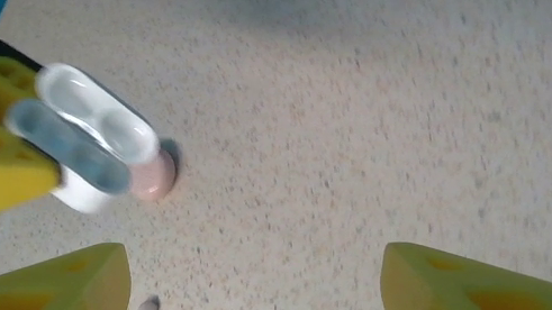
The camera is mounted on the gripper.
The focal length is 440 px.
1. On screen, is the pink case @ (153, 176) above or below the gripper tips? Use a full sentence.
The pink case @ (153, 176) appears above the gripper tips in the photo.
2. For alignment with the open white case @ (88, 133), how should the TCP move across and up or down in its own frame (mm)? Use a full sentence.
It's 74 millimetres left and 29 millimetres down in the gripper's frame.
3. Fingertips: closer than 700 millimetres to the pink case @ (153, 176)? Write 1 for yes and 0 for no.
1
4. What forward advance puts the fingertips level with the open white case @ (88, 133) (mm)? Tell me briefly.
Something like 103 millimetres.
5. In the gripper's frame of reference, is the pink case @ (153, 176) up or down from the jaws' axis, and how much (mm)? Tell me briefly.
Shift 161 millimetres down.
